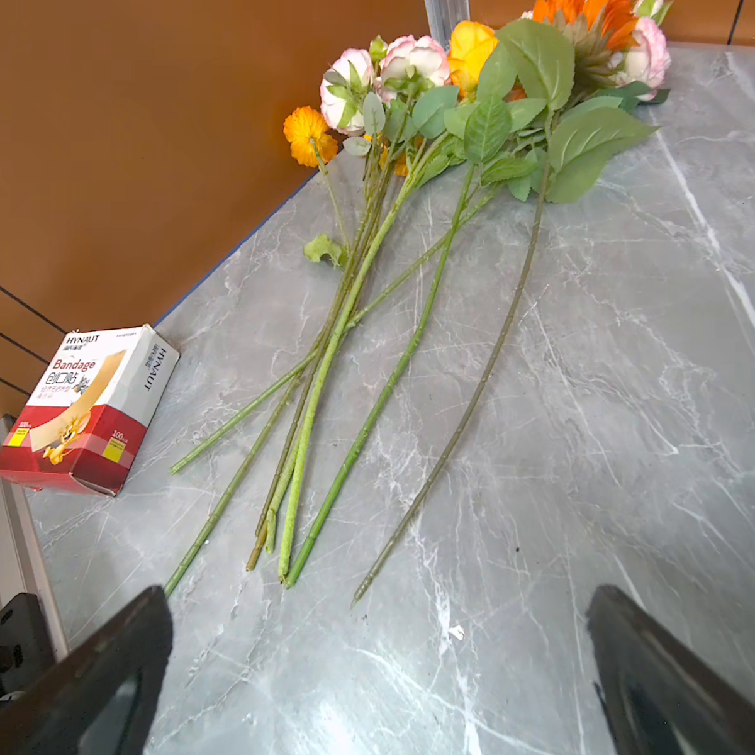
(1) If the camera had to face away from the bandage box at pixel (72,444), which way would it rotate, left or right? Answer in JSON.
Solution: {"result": "right"}
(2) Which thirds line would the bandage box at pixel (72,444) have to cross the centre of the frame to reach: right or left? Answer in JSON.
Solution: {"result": "right"}
